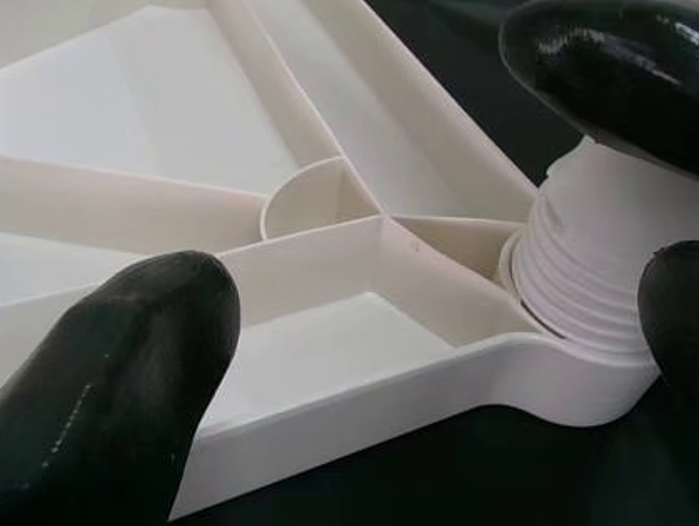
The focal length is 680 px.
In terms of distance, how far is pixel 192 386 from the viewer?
8.4 cm

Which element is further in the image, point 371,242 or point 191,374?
point 371,242

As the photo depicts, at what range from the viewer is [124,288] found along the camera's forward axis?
81 millimetres

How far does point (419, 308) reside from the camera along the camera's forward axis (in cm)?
19.3

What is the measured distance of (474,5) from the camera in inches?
14.13

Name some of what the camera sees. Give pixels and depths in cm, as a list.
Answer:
- threaded socket (608, 274): 14.7 cm

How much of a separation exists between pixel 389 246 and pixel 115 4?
0.209 m

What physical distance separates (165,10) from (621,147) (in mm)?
280

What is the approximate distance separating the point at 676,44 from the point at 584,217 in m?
0.057

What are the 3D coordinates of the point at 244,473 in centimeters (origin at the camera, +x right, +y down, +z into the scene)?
(-2.4, 4.8, 15.9)

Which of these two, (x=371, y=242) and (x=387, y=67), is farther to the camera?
(x=387, y=67)

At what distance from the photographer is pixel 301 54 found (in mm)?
304

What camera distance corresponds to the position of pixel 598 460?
184mm

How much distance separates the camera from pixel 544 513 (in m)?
0.176

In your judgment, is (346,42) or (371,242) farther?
(346,42)

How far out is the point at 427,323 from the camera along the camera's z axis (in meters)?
0.193

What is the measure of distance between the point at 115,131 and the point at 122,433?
0.220 meters

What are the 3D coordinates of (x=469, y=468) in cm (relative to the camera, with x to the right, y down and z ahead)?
(3.3, 5.5, 18.4)
